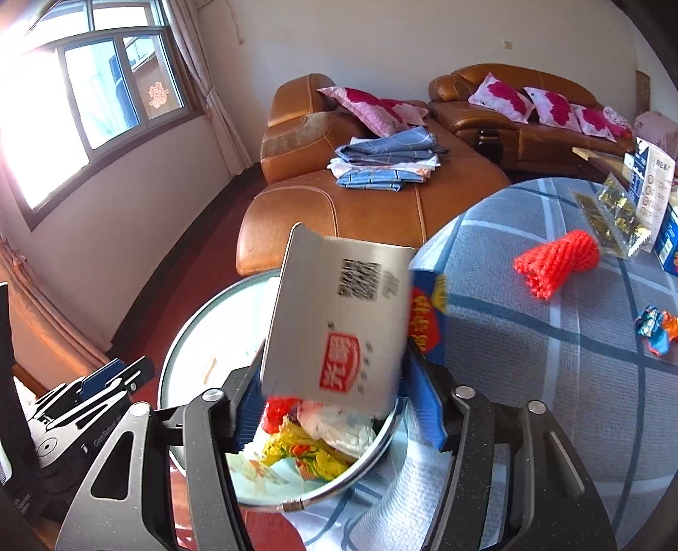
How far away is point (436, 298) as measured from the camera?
12.3 centimetres

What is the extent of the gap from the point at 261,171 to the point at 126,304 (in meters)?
1.874

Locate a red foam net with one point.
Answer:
[559,260]

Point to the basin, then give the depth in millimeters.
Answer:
(187, 339), 226 millimeters

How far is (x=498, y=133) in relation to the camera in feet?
4.103

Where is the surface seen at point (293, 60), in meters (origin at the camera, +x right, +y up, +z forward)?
(-0.383, 1.989, 1.758)

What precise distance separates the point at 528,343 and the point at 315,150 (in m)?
1.066

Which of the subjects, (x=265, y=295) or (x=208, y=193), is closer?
(x=265, y=295)

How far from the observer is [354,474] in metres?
0.117

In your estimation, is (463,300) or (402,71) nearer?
(463,300)

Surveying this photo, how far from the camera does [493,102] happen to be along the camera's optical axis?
132.8cm

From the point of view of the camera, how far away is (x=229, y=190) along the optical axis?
86.70 inches

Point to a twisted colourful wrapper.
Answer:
(655, 326)

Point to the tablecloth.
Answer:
(550, 381)

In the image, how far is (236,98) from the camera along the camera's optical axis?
6.500ft

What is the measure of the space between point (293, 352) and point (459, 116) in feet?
5.962

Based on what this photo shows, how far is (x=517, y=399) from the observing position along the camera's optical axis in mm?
112

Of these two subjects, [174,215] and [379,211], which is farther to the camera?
[174,215]

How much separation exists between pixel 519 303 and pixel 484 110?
1.857 meters

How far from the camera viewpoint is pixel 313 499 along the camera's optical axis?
109mm

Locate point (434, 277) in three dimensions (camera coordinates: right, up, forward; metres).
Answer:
(0.050, 0.000, 0.127)
